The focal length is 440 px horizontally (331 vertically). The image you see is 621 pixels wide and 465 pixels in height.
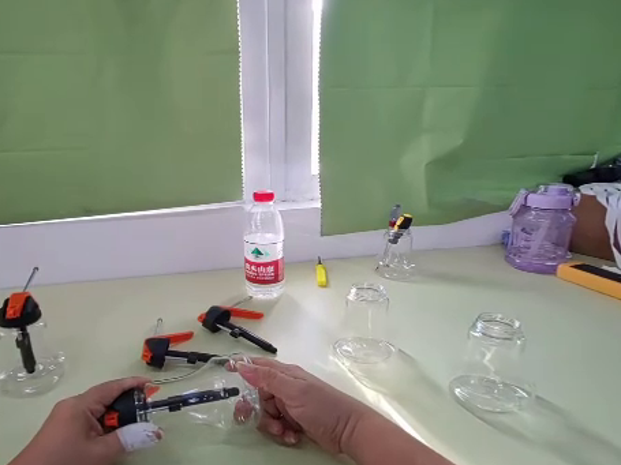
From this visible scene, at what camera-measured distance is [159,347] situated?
0.52m

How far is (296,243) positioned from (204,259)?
22.9 cm

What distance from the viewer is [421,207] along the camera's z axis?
3.013 ft

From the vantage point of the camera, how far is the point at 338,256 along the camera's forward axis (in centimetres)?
89.1

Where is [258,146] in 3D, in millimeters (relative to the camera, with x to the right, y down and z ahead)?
(-103, -224, 832)

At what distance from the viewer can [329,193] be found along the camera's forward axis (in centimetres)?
84.5

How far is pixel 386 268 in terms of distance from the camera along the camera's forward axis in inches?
33.19

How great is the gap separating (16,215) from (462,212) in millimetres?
847

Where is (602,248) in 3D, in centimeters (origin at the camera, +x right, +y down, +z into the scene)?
(52.2, 3.2, 90.9)

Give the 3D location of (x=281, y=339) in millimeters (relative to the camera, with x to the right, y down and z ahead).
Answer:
(-43, 187, 611)

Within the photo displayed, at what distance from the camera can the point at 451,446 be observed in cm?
45.0

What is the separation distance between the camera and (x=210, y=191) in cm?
74.1

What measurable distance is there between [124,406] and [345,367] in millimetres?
266

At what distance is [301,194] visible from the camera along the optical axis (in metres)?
0.89

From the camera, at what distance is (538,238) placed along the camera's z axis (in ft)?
2.90

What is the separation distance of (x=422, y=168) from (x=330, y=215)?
22.1cm
